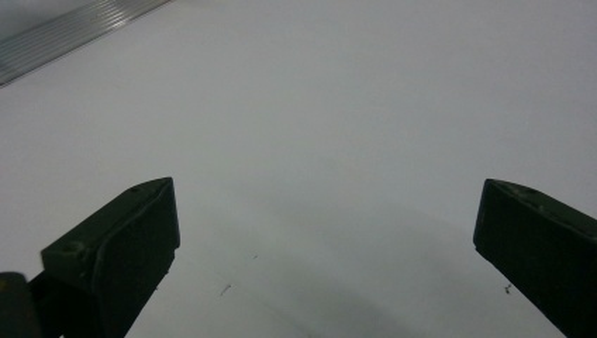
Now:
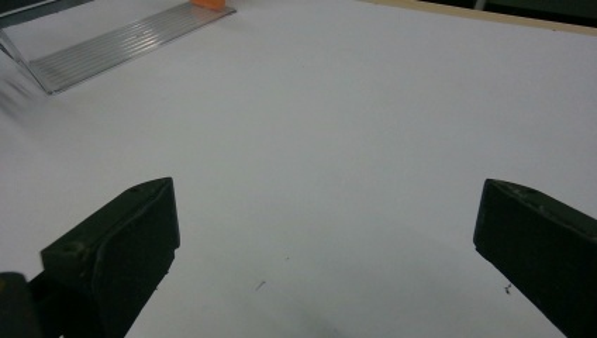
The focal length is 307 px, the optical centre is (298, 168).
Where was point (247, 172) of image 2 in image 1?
[219, 156]
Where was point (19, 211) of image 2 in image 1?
out of view
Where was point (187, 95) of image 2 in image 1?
[154, 75]
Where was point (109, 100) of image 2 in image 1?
[68, 87]
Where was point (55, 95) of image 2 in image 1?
[7, 84]
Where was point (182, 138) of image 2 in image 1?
[148, 123]
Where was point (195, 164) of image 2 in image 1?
[162, 151]
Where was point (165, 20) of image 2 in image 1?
out of view
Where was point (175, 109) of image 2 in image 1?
[140, 91]
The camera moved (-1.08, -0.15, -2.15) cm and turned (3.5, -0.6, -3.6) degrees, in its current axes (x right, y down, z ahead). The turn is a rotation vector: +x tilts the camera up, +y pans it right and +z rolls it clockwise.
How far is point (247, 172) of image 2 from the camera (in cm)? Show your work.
Match in image 1: (219, 156)
Lens distortion: small
Corrected for the turn = (219, 156) rotated by (-3.5, 0.6, 3.6) degrees = (223, 170)
Disparity in x = 223 - 247 = -24 px
Pixels from centre = 223 - 298 = -75 px
Depth = (focal length * move right - pixels from centre * move ahead) / disparity = (307 * (-1.08) - (-75) * (-2.15)) / (-24) = (-331.56 - 161.25) / (-24) = -492.81 / (-24) = 20.5 cm
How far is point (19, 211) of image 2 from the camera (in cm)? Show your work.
Match in image 1: out of view, so can't triangulate
Depth by eye ~ 19.5 cm
